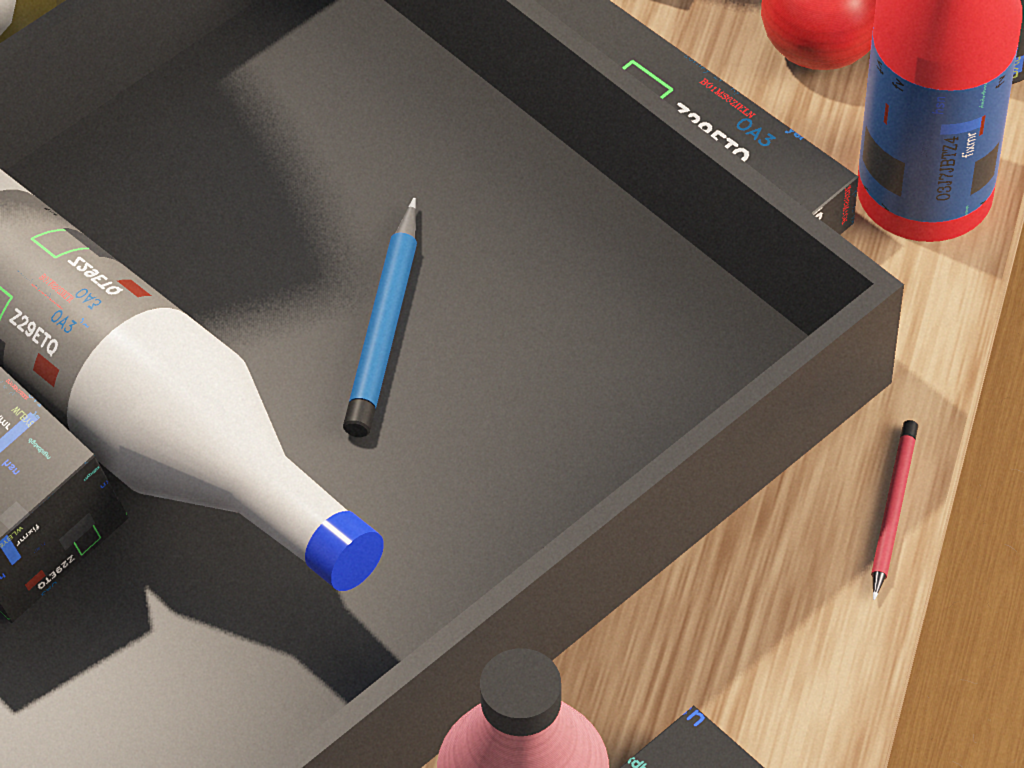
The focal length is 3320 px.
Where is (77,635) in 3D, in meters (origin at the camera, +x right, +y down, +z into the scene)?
(-0.193, 0.112, 1.475)

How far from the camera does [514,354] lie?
1.564 metres

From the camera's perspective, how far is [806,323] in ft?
5.127

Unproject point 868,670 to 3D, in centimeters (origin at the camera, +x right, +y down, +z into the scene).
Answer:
(15.7, 12.6, 146.2)

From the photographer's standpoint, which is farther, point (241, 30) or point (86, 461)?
point (241, 30)

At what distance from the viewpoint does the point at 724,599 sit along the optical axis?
1485 mm

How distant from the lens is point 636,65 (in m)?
1.626

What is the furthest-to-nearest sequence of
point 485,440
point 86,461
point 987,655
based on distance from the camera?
point 987,655, point 485,440, point 86,461

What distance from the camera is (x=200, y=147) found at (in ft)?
5.393

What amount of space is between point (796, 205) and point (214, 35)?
341 millimetres

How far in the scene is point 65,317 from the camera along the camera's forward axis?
1.473m

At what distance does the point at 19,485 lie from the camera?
144.2 cm

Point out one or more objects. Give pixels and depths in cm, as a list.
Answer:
- bottle (155, 391): 144.2 cm

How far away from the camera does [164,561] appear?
58.98 inches

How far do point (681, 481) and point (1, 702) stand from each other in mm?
313

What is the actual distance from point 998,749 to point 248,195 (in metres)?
0.780

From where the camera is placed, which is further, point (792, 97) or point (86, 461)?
point (792, 97)

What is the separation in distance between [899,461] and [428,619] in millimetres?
229
